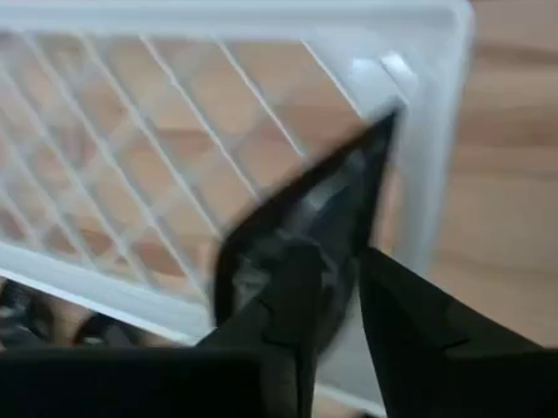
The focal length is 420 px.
I'd like to know the vertical offset, gripper frame, from my fingers' line to the black plate at 307,221.
=> 0.7 cm up in the tool frame.
How far ahead, along the approach direction, is the black plate at 307,221 from the gripper fingers?
=> 1.3 cm.
Which way, and how far, should the hand shift sideways to be centered on the black plate at 307,221?
=> 0.9 cm to the left, more or less.
